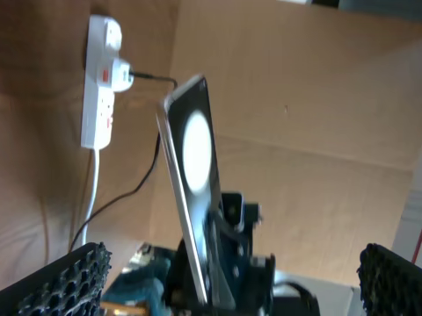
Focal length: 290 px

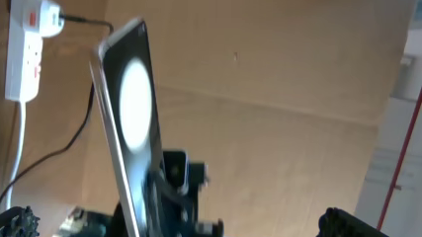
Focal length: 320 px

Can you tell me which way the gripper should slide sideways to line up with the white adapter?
left

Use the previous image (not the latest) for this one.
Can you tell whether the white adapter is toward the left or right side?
left

